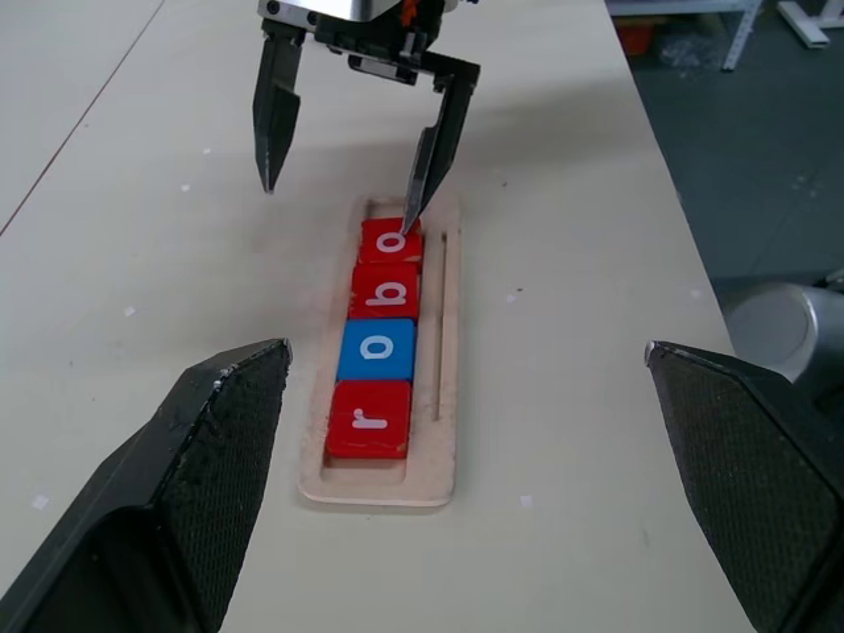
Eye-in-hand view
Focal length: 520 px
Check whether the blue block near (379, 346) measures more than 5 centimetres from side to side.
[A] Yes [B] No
B
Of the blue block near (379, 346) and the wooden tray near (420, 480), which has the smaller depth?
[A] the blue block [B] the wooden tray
B
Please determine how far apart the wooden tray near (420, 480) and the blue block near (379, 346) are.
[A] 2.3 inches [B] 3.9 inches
A
